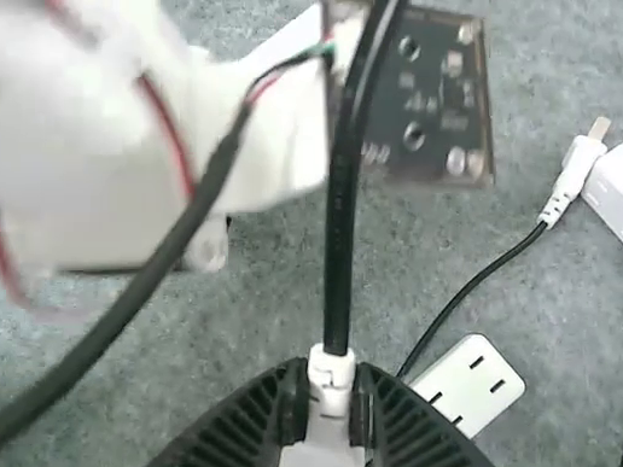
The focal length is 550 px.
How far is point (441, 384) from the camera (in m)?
0.218
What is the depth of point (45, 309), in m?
0.235
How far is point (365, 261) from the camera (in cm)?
24.2
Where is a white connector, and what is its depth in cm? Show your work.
Location: (588, 147)
Opposite edges: (541, 221), (607, 118)
Size in pixels = √((607 − 541)² + (221 − 118)²) = 122 px
Real size ≈ 5.5 cm
Depth = focal length × real size ÷ size in pixels = 550 × 5.5 ÷ 122 = 24.8 cm
